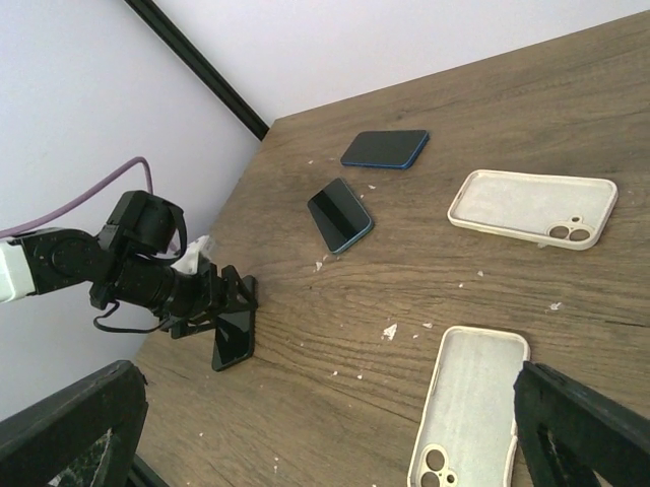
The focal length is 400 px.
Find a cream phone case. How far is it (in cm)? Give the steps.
Position in the image: (549, 210)
Opposite edges: (452, 203), (609, 215)
Size in pixels = sqrt((609 - 452)**2 + (215 - 203)**2) = 157 px
Actual size ~ 15.5 cm
Depth = focal length * actual size / size in pixels = 400 * 15.5 / 157 = 39.5 cm
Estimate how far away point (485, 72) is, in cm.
57.4
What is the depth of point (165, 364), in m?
0.646
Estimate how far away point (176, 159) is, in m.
0.834
